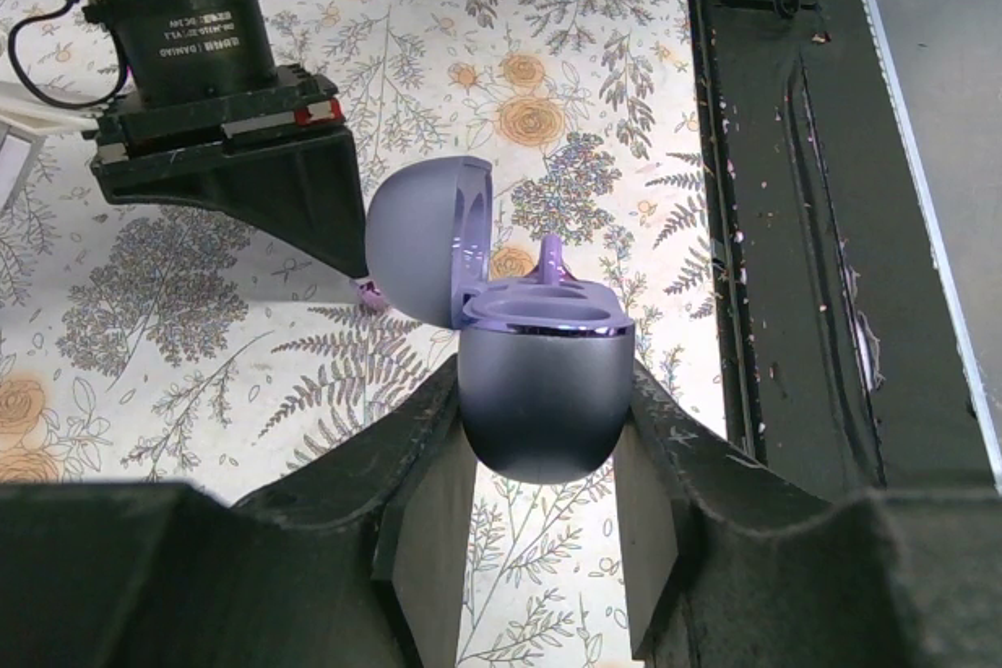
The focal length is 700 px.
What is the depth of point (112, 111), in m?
0.277
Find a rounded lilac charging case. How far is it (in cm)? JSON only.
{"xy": [544, 325], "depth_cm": 9.7}
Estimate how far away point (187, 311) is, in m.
0.358
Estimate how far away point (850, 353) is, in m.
0.381
